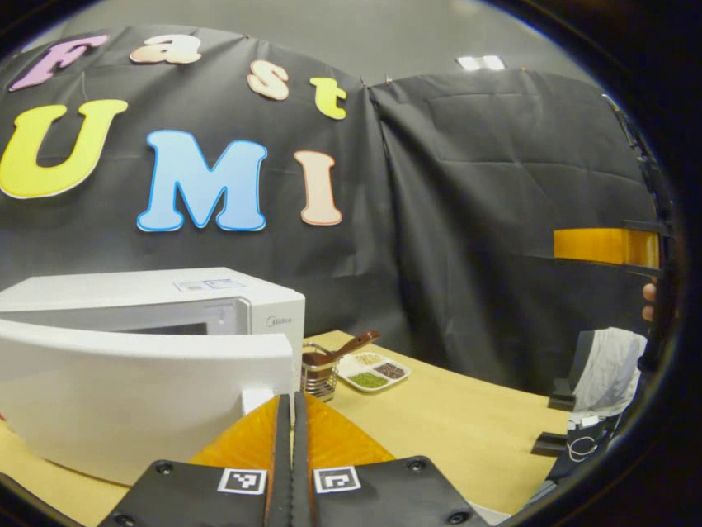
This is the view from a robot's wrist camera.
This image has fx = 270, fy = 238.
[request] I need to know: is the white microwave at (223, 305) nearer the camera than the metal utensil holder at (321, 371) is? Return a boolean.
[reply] True
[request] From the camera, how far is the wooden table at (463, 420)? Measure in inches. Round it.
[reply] 16 inches
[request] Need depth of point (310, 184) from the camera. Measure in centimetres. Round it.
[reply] 86 centimetres
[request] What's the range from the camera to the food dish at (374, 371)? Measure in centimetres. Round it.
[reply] 59 centimetres
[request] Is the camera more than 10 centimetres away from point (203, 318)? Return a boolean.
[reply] True
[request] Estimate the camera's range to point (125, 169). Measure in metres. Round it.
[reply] 0.41 metres
